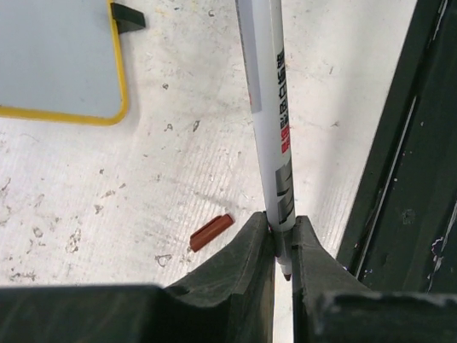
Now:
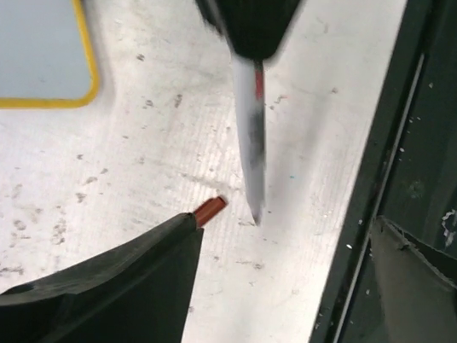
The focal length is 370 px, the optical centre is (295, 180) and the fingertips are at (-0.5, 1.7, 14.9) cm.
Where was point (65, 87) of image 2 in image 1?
[100, 107]
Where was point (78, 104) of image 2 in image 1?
[109, 122]
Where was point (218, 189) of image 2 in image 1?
[226, 208]
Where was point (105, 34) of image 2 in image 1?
[136, 64]
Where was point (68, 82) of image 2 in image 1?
[103, 102]
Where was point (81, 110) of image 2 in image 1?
[107, 129]
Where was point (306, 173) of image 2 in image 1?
[308, 197]
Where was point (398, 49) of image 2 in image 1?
[393, 90]
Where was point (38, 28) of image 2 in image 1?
[82, 56]
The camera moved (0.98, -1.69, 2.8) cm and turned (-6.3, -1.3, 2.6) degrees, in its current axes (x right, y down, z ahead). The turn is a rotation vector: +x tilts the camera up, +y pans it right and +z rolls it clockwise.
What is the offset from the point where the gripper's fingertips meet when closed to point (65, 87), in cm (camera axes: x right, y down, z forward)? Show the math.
Same point in image 1: (100, 107)
Lens distortion: small
Corrected for the turn = (100, 107) rotated by (6.3, 1.3, -2.6) degrees = (101, 74)
Parallax in x = 101 - 65 = 36 px
Pixels from centre = 101 - 295 = -194 px
Depth = (focal length * move right - pixels from centre * move ahead) / parallax = (370 * 0.98 - (-194) * 2.8) / 36 = (362.6 - (-543.2)) / 36 = 905.8 / 36 = 25.2 cm
Right of the camera ≈ -15.9 cm
Down from the camera ≈ -6.4 cm
Offset = (right, down, depth) - fingertips = (-15.9, -6.4, 25.2) - (-0.5, 1.7, 14.9) = (-15.4, -8.1, 10.3) cm
Would closing now pinch that exact spot? no
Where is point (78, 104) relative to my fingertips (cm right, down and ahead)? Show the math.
Same point in image 1: (109, 122)
Lens distortion: small
Corrected for the turn = (109, 122) rotated by (6.3, 1.3, -2.6) degrees = (112, 89)
Parallax in x = 112 - 78 = 34 px
Pixels from centre = 112 - 295 = -183 px
Depth = (focal length * move right - pixels from centre * move ahead) / parallax = (370 * 0.98 - (-183) * 2.8) / 34 = (362.6 - (-512.4)) / 34 = 875 / 34 = 25.7 cm
Right of the camera = (x - centre x) * depth / focal length = (78 - 295) * 25.7 / 370 = -15.1 cm
Down from the camera = (y - centre y) * depth / focal length = (104 - 180) * 25.7 / 370 = -5.3 cm
Offset = (right, down, depth) - fingertips = (-15.1, -5.3, 25.7) - (-0.5, 1.7, 14.9) = (-14.6, -7.0, 10.8) cm
Would closing now pinch that exact spot? no
